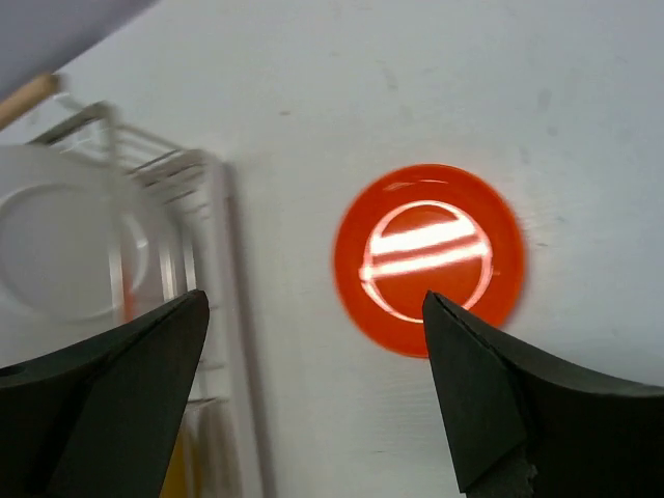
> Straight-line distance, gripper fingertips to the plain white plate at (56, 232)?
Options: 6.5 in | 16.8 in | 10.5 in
10.5 in
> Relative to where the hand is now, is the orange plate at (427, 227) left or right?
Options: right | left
right
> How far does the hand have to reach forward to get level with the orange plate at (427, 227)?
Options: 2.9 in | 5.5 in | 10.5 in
5.5 in
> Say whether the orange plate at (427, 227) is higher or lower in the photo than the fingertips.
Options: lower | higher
higher
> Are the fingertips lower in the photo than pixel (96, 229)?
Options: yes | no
yes
